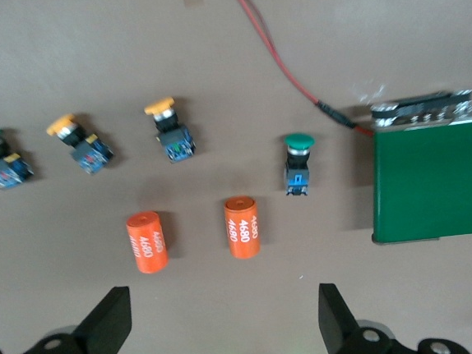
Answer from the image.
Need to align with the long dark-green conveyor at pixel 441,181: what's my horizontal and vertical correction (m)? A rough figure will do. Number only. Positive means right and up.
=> (0.24, 0.03)
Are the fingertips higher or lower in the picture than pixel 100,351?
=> higher
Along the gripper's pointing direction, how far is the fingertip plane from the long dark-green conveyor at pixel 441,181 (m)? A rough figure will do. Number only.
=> 0.22
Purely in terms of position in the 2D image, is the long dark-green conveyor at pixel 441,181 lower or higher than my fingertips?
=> higher
